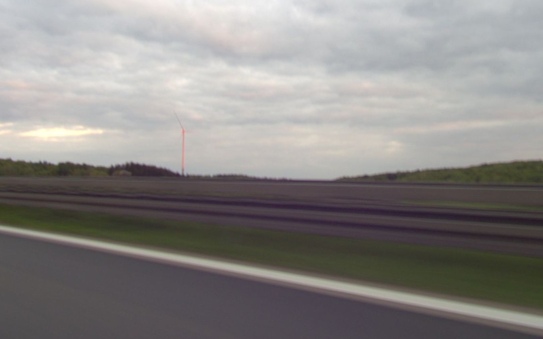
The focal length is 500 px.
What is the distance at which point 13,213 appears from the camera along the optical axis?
1479 centimetres

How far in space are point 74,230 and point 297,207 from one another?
16.9 ft

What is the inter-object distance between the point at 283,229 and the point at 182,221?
2.47 m

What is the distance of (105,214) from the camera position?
35.6ft

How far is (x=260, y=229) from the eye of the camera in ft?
26.1

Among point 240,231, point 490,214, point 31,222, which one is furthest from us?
point 31,222

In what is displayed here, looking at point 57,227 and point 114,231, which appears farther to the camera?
point 57,227

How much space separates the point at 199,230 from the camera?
1058 centimetres

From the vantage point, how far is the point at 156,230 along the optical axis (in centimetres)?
1047

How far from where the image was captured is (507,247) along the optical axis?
5574 millimetres

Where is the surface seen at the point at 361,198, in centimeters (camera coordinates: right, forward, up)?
(126, 700, -39)

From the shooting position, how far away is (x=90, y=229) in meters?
11.4

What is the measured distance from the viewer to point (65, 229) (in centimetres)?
1133

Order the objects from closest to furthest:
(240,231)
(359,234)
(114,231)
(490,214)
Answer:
(359,234)
(490,214)
(240,231)
(114,231)

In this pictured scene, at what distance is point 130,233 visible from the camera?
10450 millimetres

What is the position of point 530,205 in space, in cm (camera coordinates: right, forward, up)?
(291, 565, -40)

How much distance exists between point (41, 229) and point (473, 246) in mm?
10096

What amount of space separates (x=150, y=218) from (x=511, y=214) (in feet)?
21.0

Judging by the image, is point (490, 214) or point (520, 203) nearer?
point (520, 203)

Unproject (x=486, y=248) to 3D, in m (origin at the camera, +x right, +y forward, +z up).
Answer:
(2.42, 5.67, -0.86)

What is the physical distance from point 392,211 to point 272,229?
90.9 inches

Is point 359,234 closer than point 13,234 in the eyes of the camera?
Yes

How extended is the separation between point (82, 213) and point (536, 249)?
9.29 meters
